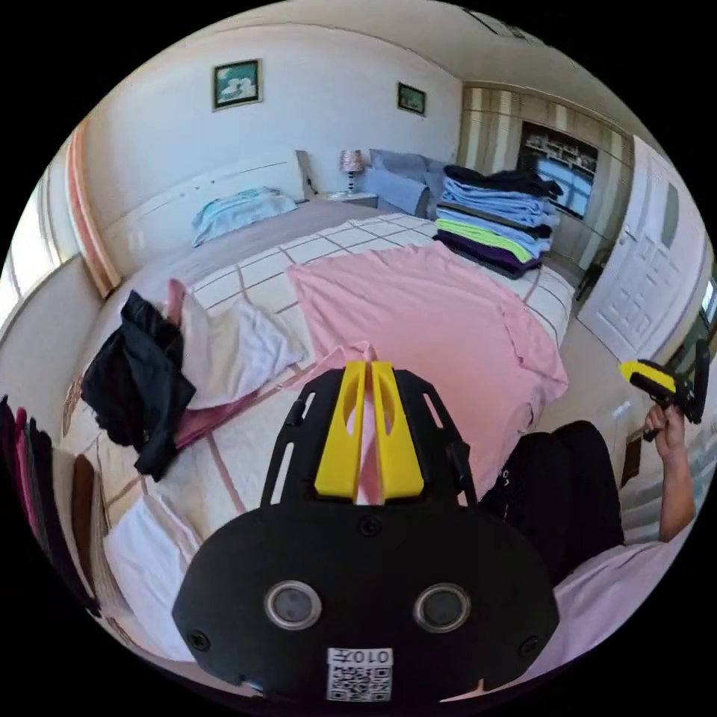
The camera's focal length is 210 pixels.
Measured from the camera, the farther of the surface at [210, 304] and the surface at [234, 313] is the surface at [210, 304].
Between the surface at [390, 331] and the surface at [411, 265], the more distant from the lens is the surface at [411, 265].
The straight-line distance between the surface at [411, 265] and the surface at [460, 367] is 35.8 cm.
